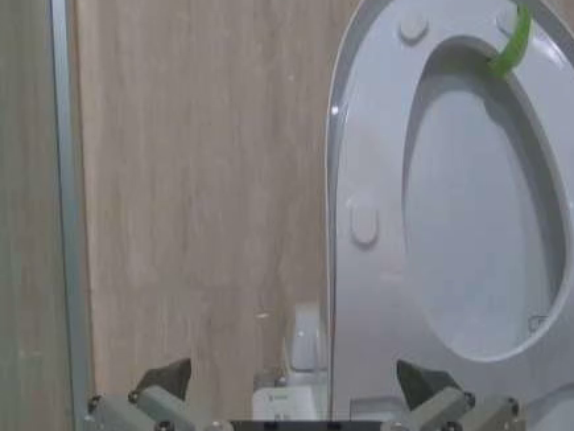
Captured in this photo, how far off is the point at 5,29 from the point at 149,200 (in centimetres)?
30.0

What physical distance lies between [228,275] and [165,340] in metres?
0.15

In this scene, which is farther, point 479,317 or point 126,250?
point 126,250

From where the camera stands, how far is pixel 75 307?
778mm

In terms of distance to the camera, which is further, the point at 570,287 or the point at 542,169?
the point at 542,169

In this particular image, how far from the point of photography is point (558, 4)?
0.85 metres

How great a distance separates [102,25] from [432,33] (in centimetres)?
58.9

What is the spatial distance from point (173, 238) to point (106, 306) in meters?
0.16

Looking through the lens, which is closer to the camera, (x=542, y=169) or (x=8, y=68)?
(x=542, y=169)

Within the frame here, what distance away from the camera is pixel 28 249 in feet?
2.34

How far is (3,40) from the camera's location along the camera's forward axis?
2.185ft

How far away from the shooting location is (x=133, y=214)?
80.1 centimetres

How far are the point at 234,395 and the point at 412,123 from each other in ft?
1.76

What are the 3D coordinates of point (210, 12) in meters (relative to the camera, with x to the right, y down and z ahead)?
(-0.145, -0.284, 0.810)

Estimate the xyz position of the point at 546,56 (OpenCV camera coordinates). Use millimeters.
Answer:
(335, -154, 562)

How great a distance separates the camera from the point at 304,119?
0.82m

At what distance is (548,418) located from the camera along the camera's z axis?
0.55 m

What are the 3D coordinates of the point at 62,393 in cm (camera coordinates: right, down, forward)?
(-41.7, 24.7, 77.3)

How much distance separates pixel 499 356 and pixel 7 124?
751mm

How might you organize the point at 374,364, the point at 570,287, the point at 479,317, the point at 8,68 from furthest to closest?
the point at 8,68
the point at 479,317
the point at 570,287
the point at 374,364

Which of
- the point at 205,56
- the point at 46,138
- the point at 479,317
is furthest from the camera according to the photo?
the point at 205,56

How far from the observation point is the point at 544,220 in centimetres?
58.0

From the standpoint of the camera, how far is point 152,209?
804mm
